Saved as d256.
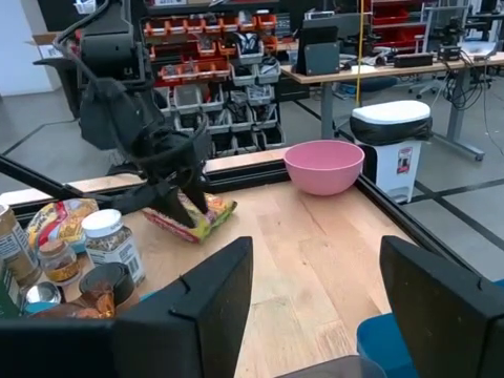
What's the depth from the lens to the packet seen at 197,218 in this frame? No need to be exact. ~545 millimeters
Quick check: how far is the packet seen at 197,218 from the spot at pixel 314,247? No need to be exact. ~187 millimeters
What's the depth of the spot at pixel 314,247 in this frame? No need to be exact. ~500 millimeters
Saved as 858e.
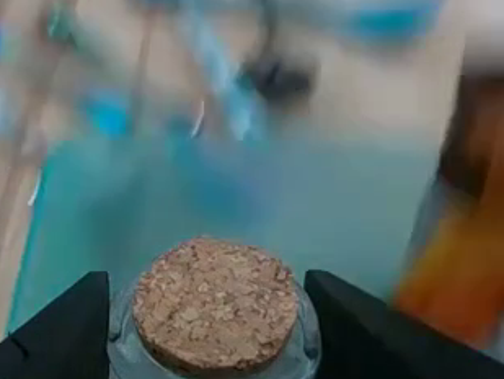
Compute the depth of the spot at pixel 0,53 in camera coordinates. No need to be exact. ~268 millimeters
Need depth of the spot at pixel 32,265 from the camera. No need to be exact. ~192 millimeters
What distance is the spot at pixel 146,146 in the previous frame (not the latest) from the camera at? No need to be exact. ~452 millimeters
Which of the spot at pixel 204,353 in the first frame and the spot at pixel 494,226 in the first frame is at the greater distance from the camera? The spot at pixel 494,226 in the first frame
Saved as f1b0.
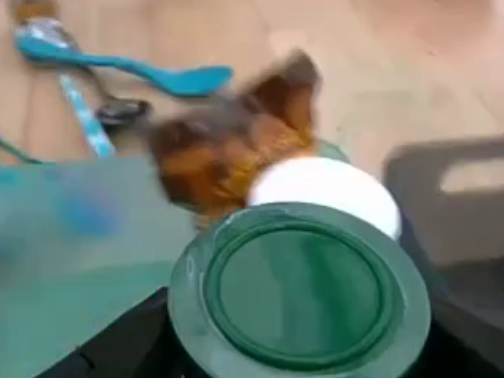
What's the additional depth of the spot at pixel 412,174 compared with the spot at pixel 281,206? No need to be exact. ~133 millimeters
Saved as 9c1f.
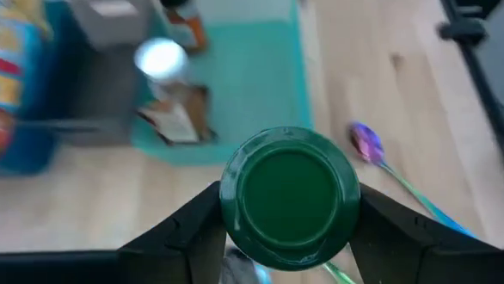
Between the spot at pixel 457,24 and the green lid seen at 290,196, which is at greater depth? The spot at pixel 457,24
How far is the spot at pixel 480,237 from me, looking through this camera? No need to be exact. ~274 millimeters
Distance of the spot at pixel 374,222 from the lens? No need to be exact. ~76 millimeters
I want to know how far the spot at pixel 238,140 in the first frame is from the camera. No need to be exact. ~2354 millimeters
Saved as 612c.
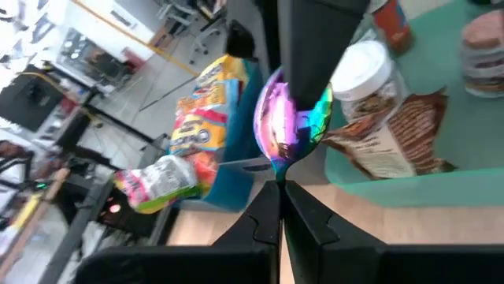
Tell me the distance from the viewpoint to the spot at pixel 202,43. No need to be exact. ~4140 millimeters
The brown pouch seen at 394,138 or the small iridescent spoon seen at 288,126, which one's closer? The small iridescent spoon
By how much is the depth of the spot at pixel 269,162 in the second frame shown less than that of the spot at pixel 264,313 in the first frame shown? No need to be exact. 156 millimeters
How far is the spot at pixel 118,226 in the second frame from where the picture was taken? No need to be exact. ~209 millimeters
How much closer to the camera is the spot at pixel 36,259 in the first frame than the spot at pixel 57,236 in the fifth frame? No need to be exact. 1874 millimeters
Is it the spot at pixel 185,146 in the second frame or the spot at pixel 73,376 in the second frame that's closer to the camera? The spot at pixel 73,376 in the second frame
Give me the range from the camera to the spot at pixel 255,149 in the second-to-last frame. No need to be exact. ~84 millimeters
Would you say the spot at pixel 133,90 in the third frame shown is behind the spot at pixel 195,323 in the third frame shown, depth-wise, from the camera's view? Yes
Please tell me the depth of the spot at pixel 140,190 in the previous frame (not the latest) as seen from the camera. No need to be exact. ~332 millimeters
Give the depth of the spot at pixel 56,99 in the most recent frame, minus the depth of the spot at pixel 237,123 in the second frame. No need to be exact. 2047 millimeters
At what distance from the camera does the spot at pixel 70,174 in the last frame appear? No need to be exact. ~2330 millimeters
